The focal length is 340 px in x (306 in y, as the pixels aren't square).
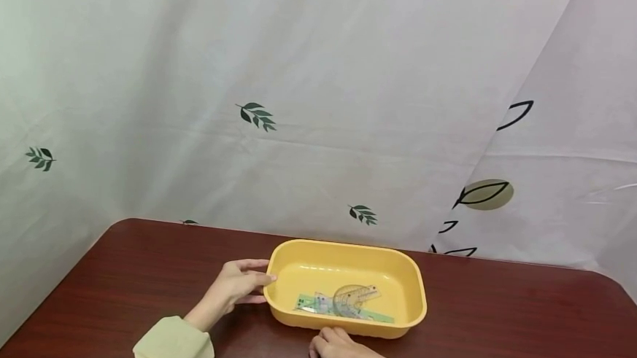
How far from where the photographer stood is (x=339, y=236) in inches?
26.35

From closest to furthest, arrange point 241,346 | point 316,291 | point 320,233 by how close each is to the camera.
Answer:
point 241,346 → point 316,291 → point 320,233

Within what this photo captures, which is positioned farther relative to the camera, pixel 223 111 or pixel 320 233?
pixel 320 233

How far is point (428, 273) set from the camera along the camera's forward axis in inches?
25.51

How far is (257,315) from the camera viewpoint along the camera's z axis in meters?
0.522

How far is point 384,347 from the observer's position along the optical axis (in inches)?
19.76

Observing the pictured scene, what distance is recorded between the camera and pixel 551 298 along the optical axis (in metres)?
0.605

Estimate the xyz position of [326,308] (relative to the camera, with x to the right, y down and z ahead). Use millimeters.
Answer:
(13, 233, 527)

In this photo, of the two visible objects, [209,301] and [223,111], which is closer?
[209,301]

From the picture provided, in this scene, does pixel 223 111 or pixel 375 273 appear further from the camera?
pixel 375 273

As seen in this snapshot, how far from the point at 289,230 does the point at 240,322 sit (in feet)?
0.728

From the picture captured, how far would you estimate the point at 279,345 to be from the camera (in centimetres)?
47.4

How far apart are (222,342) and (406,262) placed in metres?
0.335

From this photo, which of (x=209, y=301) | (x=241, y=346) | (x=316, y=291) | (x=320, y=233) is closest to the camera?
(x=209, y=301)

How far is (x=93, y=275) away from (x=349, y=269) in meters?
0.449

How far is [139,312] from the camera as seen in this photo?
0.499m

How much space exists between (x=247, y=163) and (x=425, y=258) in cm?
40.6

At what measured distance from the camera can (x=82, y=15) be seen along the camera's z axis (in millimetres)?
431

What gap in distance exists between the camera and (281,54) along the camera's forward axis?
47.3cm

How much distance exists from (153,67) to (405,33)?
1.123ft

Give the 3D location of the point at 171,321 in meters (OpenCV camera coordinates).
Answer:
(-0.176, 0.189, 0.373)

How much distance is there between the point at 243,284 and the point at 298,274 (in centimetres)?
13.7

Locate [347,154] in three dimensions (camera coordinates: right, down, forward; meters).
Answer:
(0.046, -0.044, 0.567)
